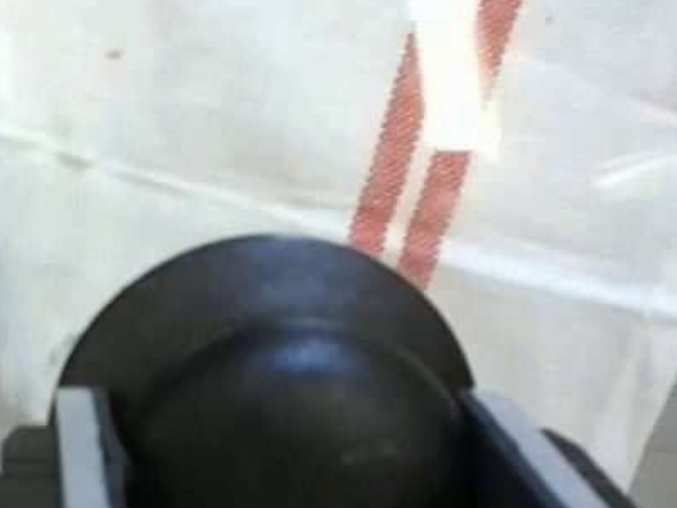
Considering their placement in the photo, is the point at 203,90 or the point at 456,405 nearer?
the point at 456,405

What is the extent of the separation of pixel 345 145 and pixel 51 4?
0.288 feet

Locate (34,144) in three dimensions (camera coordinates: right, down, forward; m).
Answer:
(-0.083, -0.031, 0.337)

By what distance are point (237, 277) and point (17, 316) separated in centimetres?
19.5

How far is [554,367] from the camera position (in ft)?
1.21

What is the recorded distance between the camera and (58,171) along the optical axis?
0.34 metres

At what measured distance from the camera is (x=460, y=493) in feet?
0.54

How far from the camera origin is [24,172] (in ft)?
1.11

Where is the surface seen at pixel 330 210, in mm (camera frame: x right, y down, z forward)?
(-3, -12, 350)

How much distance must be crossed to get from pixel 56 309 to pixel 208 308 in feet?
0.64

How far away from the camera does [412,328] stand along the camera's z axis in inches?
6.86

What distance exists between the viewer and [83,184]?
0.34 m

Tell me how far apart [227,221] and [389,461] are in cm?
19.7

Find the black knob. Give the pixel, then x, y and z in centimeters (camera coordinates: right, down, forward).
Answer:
(306, 507), at (-0.4, 3.1, 15.6)

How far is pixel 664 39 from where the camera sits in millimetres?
348

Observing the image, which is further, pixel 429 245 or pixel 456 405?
pixel 429 245

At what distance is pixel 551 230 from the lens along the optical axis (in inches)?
14.10
